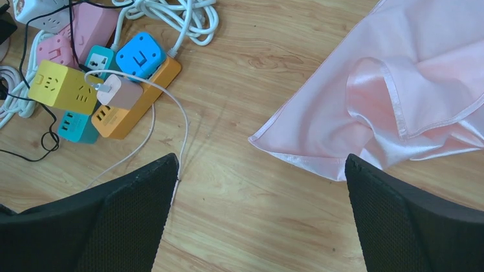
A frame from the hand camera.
<question>Looking at this frame, should the TCP go left to align with the teal plug seen at column 101, row 56?
1. No
2. Yes</question>
<answer>2</answer>
<question>lateral offset of the yellow cube socket seen at column 61, row 90 from the gripper fingers?
1. 28 cm to the left
2. 28 cm to the right</question>
<answer>1</answer>
<question>Which is closer, the pink cloth seen at column 428, row 88 or the orange power strip seen at column 115, row 121, to the gripper fingertips?
1. the orange power strip
2. the pink cloth</question>
<answer>2</answer>
<question>After a 60 cm push forward along its pointing axis, is the end effector still shy of the teal plug seen at column 101, row 56?
1. No
2. Yes</question>
<answer>1</answer>
<question>Camera-to-yellow cube socket seen at column 61, row 90 range?
1. 38 cm
2. 80 cm</question>
<answer>1</answer>
